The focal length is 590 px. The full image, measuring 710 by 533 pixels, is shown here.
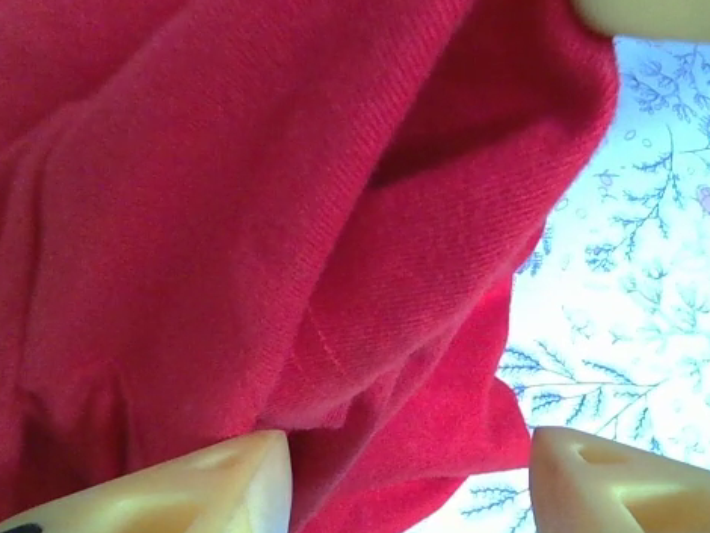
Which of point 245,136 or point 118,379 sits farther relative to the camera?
point 118,379

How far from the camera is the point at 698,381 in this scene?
266 millimetres

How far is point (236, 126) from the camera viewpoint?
0.244ft

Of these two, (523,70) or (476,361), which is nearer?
(523,70)

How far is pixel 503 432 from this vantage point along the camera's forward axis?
0.220 metres

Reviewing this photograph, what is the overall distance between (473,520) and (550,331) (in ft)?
0.293

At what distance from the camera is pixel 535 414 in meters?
0.244

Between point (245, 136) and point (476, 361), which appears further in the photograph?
point (476, 361)

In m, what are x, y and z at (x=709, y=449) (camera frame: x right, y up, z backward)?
(0.157, -0.081, -0.252)

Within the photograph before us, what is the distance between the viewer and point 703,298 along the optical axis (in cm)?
28.9

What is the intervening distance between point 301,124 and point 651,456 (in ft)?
0.204

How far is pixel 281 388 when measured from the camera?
89 mm

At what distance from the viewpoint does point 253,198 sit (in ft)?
0.249

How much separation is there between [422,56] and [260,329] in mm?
42

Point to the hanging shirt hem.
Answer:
[411, 405]

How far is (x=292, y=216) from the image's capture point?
2.87 inches

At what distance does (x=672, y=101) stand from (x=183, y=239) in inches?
14.42

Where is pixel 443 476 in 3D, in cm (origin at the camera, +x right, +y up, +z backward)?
(3.1, -7.3, -20.8)
